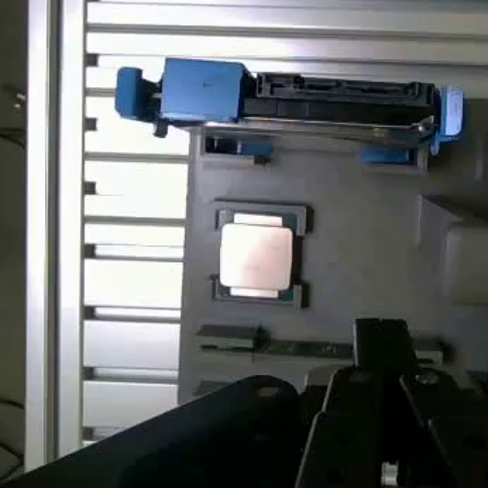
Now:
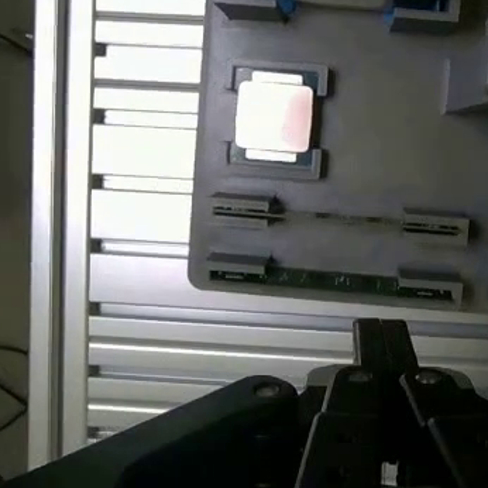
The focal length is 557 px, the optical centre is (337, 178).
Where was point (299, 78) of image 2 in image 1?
[279, 220]
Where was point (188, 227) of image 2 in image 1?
[177, 354]
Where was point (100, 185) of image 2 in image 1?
[93, 315]
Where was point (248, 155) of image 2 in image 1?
[233, 292]
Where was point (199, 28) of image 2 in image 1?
[184, 167]
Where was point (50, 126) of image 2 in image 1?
[43, 261]
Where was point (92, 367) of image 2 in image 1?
out of view
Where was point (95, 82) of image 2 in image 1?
[85, 217]
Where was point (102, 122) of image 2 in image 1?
[93, 254]
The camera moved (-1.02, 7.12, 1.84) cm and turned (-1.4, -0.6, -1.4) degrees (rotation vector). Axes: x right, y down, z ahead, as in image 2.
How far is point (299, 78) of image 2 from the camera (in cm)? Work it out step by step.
In image 1: (279, 220)
Lens distortion: small
Corrected for the turn = (279, 220) rotated by (1.4, 0.6, 1.4) degrees = (284, 205)
Shift in y = 205 − 78 = 127 px
Pixels from centre = 205 − 178 = 27 px
Depth = (focal length × move down − pixels from centre × move ahead) / shift = (557 × 7.12 − 27 × 1.84) / 127 = (3965.84 − 49.68) / 127 = 3916.16 / 127 = 30.8 cm
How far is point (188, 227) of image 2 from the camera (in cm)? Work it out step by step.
In image 1: (177, 354)
Lens distortion: small
Corrected for the turn = (177, 354) rotated by (1.4, 0.6, 1.4) degrees = (180, 335)
Shift in y = 335 − 227 = 108 px
Pixels from centre = 335 − 178 = 157 px
Depth = (focal length × move down − pixels from centre × move ahead) / shift = (557 × 7.12 − 157 × 1.84) / 108 = (3965.84 − 288.88) / 108 = 3676.96 / 108 = 34.0 cm
